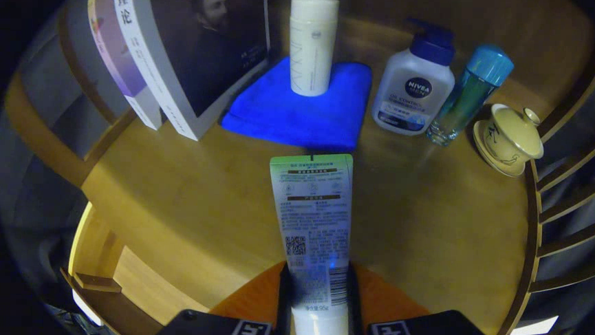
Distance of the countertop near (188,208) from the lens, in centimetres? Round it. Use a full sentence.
In this image, the depth of the countertop near (188,208) is roughly 19 cm.

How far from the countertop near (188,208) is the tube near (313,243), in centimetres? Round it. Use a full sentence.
Taking depth into account, the tube near (313,243) and the countertop near (188,208) are 13 cm apart.

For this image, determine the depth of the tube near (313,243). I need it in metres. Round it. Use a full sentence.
In camera coordinates, the tube near (313,243) has a depth of 0.12 m.

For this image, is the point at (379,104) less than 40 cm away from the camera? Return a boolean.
True

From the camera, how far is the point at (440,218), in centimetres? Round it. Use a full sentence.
The camera is separated from the point at (440,218) by 17 cm.

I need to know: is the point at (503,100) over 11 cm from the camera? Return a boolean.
True

